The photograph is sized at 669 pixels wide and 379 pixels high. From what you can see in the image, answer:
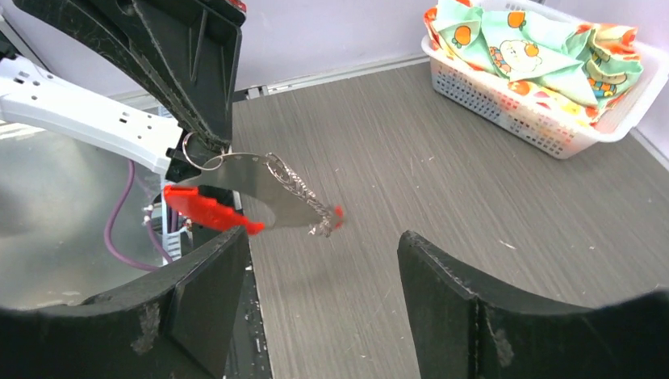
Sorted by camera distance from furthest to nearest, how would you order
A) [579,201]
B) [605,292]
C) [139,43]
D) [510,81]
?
[510,81], [579,201], [605,292], [139,43]

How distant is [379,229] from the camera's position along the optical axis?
0.540 metres

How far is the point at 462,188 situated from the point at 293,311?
33.2 centimetres

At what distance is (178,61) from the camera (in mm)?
185

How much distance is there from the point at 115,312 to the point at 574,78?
0.761 metres

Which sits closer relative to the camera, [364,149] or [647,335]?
[647,335]

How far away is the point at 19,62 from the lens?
38.1 centimetres

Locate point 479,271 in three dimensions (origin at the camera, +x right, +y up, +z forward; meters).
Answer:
(0.040, -0.023, 0.096)

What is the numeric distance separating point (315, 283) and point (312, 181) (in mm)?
176

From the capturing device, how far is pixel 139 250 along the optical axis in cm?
52.4

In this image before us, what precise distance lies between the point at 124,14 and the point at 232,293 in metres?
0.147

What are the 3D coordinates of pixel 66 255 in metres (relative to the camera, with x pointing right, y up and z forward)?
(-0.409, -0.101, 0.519)

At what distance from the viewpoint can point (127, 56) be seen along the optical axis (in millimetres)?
181

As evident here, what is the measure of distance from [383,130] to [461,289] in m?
0.586

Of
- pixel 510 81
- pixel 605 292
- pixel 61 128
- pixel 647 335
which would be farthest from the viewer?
pixel 510 81

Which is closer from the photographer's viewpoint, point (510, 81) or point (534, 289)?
point (534, 289)

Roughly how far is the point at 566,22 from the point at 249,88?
61.7cm

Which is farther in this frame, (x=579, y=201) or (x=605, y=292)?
(x=579, y=201)

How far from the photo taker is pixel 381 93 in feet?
2.310

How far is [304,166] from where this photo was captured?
0.607m

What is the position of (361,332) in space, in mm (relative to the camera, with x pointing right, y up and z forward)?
(36, -189, 459)

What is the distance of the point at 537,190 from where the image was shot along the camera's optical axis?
576 mm

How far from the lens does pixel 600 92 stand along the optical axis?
0.628 m
